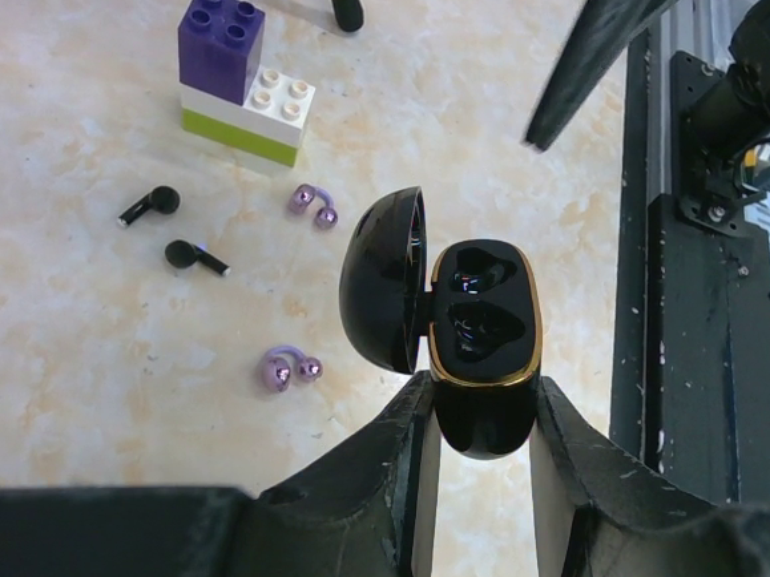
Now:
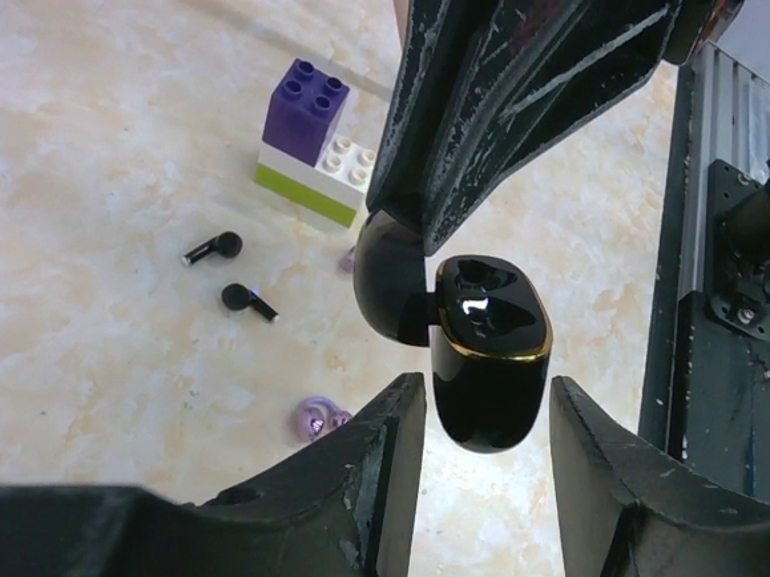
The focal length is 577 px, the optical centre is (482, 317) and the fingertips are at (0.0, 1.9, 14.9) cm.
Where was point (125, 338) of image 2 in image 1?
[70, 310]
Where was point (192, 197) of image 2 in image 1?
[117, 153]
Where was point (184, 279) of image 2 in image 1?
[123, 242]
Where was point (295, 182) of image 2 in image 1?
[226, 125]
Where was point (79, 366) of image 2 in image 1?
[25, 344]
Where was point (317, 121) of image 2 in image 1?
[233, 54]
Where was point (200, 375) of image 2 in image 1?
[155, 339]
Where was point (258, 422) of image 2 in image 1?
[223, 378]
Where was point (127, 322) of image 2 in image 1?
[69, 293]
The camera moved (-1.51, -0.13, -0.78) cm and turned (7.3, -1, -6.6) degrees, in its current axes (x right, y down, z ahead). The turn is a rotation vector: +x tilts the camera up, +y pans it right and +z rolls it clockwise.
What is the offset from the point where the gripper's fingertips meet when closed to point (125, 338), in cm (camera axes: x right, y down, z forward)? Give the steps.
Same point in image 1: (70, 310)
Lens distortion: small
With the camera's turn undone = (70, 310) rotated by (-7.3, 1, 6.6) degrees = (84, 337)
Parallax in x = 84 - 125 = -41 px
Pixels from centre = 84 - 482 = -398 px
Depth = (focal length * move right - pixels from centre * move ahead) / parallax = (577 * (-1.51) - (-398) * (-0.78)) / (-41) = (-871.27 - 310.44) / (-41) = -1181.71 / (-41) = 28.8 cm
Right of the camera ≈ -18.0 cm
Down from the camera ≈ 1.0 cm
From the fingertips = (right, down, depth) - fingertips = (-18.0, 1.0, 28.8) - (0.0, 1.9, 14.9) = (-18.0, -0.9, 13.9) cm
Would closing now pinch that exact spot? no
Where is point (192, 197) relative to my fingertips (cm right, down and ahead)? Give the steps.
Same point in image 1: (117, 153)
Lens distortion: small
With the camera's turn undone = (117, 153) rotated by (-7.3, 1, 6.6) degrees = (158, 193)
Parallax in x = 158 - 192 = -34 px
Pixels from centre = 158 - 482 = -324 px
Depth = (focal length * move right - pixels from centre * move ahead) / parallax = (577 * (-1.51) - (-324) * (-0.78)) / (-34) = (-871.27 - 252.72) / (-34) = -1123.99 / (-34) = 33.1 cm
Right of the camera ≈ -16.8 cm
Down from the camera ≈ -6.9 cm
From the fingertips = (right, down, depth) - fingertips = (-16.8, -6.9, 33.1) - (0.0, 1.9, 14.9) = (-16.8, -8.8, 18.2) cm
Would closing now pinch that exact spot? no
